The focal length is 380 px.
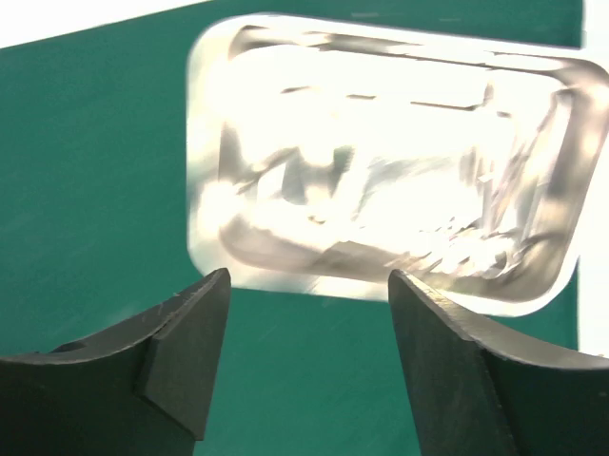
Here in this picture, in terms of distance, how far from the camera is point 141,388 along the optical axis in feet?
0.237

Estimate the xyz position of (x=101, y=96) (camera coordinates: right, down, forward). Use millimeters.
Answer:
(-149, -97, 261)

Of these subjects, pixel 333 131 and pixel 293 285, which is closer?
pixel 333 131

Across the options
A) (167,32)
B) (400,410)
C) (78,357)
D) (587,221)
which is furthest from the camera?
(400,410)

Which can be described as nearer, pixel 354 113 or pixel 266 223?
pixel 354 113

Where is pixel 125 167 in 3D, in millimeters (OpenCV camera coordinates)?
(-139, -49, 276)

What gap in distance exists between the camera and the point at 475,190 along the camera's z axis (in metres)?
0.263

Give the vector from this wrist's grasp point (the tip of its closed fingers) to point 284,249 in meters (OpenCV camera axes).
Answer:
(-0.020, -0.006, 0.137)

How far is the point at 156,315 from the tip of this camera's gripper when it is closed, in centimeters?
6.7

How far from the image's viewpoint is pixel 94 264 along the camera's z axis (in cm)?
30.0

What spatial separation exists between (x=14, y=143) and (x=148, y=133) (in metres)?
0.105

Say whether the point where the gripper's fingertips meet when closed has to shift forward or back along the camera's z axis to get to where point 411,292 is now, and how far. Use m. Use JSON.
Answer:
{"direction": "back", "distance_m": 0.033}

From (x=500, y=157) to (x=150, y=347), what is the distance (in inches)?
10.02

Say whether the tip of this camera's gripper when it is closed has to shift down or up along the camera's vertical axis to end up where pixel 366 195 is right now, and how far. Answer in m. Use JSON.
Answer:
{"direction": "up", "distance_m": 0.046}

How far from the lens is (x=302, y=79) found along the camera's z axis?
0.249m

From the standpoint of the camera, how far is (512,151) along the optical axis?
0.837 ft

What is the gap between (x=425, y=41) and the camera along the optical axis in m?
0.238

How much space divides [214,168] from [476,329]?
22.5 centimetres

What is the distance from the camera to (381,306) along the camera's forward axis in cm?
29.6

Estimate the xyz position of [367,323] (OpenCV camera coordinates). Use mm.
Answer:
(45, 72, 302)

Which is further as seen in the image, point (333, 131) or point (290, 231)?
point (290, 231)

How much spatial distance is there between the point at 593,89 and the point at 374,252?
178mm

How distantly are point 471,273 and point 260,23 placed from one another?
0.751ft

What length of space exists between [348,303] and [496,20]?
0.218 m

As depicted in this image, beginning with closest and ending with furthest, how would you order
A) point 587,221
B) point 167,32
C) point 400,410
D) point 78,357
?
point 78,357, point 167,32, point 587,221, point 400,410

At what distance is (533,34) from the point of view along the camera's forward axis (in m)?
0.233

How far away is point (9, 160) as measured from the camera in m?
0.279
